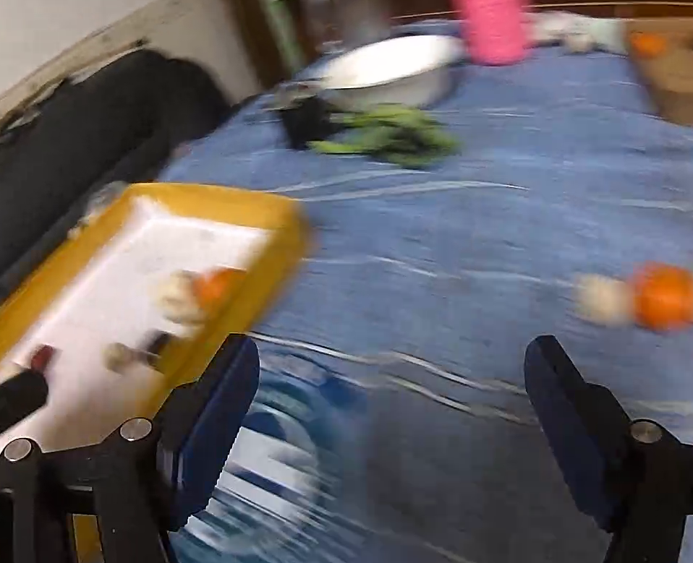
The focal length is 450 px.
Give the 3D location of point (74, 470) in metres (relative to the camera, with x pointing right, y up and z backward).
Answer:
(-0.054, -0.039, -0.071)

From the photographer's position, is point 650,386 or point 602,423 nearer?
point 602,423

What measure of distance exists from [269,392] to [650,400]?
20.0 centimetres

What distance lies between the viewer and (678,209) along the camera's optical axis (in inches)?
8.86

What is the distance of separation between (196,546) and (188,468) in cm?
15.9

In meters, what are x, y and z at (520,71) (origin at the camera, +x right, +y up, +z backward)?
(0.194, 0.233, -0.431)

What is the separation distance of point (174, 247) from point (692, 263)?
1.317 ft

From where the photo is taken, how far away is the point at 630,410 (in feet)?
0.549

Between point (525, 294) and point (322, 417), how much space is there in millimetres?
129

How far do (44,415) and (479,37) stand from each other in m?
0.578

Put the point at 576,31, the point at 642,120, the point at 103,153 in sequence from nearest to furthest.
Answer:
the point at 642,120 → the point at 576,31 → the point at 103,153

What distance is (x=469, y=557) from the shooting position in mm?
152

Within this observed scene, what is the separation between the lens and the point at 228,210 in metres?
0.363

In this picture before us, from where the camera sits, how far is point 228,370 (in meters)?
0.102

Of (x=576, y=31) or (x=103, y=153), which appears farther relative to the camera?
(x=103, y=153)

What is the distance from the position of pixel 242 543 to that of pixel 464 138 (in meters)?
0.345

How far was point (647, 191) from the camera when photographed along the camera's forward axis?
0.247 metres

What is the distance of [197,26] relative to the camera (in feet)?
4.449

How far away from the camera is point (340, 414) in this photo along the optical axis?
0.224 m

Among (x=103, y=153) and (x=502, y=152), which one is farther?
(x=103, y=153)

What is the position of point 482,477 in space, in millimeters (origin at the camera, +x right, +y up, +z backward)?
(57, -88, -175)

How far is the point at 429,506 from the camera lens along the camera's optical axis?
17.4cm

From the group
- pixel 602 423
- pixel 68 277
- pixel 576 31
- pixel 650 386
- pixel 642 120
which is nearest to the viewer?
pixel 602 423
